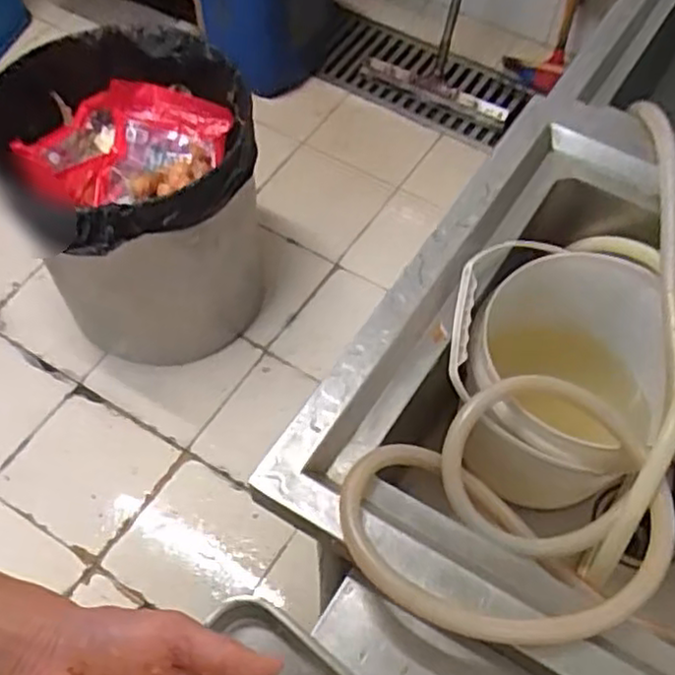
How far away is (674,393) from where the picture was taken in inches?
28.21

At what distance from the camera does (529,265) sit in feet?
2.73

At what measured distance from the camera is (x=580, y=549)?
67.4 cm

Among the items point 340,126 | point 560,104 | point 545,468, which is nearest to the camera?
point 545,468

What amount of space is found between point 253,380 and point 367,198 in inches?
23.38

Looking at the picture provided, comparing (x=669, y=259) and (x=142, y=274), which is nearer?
(x=669, y=259)

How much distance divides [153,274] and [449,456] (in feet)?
2.83

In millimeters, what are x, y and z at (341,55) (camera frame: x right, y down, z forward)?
(9, -779, 2143)

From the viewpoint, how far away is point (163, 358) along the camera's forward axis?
156.6 centimetres

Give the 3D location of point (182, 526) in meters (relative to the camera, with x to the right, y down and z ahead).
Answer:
(-0.320, 0.392, 1.410)

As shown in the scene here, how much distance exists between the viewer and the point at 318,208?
6.395 ft

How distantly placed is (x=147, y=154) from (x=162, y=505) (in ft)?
2.29

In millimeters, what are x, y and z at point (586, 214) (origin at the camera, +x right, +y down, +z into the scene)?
(295, -140, 878)

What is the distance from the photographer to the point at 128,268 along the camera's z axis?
135.1 centimetres

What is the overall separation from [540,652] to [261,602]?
23.2cm

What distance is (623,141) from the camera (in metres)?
0.87

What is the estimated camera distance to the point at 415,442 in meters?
0.69

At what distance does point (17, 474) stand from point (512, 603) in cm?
118.9

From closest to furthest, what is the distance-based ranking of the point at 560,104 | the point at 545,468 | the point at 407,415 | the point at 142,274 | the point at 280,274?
the point at 407,415 → the point at 545,468 → the point at 560,104 → the point at 142,274 → the point at 280,274

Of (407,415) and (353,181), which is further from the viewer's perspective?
(353,181)

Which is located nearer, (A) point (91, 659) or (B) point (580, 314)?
(A) point (91, 659)

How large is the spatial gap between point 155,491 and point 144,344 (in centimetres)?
31.9

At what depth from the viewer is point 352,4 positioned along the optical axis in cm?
211.1
